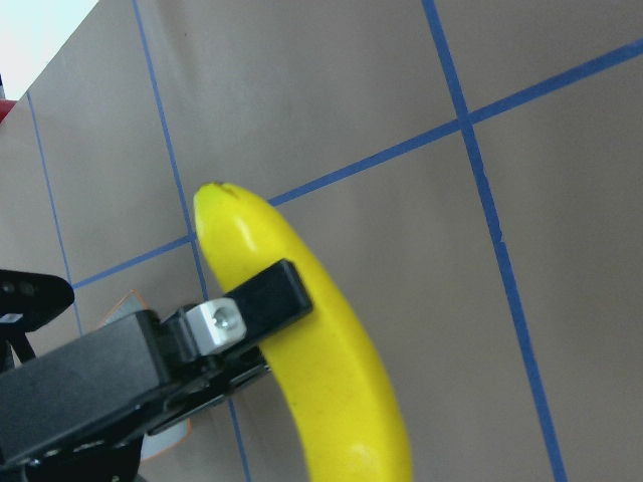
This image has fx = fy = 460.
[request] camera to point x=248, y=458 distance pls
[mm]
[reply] 613 mm
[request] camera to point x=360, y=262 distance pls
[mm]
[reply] 471 mm
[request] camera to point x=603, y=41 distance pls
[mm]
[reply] 324 mm
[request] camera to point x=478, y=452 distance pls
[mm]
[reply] 414 mm
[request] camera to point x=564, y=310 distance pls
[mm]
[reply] 359 mm
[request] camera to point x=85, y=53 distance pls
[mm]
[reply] 756 mm
